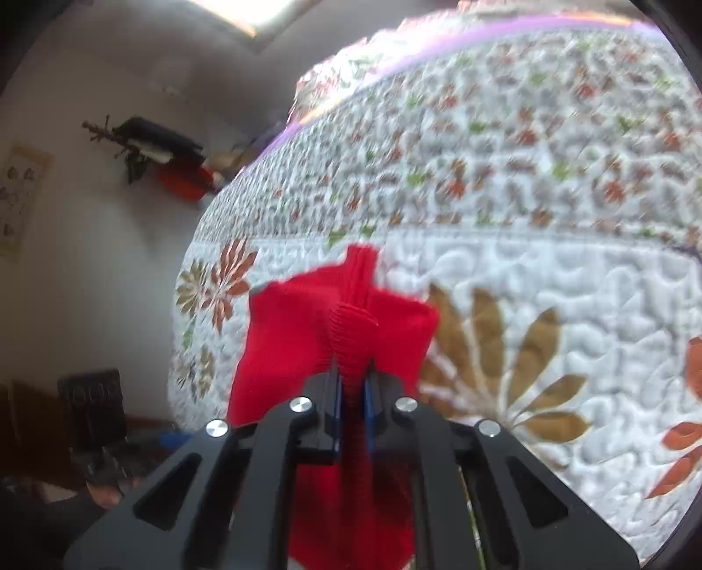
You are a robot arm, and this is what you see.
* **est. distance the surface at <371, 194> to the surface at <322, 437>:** 187 millimeters.
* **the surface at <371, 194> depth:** 212 millimeters.
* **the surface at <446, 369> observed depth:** 146 millimeters.
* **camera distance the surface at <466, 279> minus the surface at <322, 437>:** 74 millimeters.
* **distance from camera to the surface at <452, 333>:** 147 millimeters.
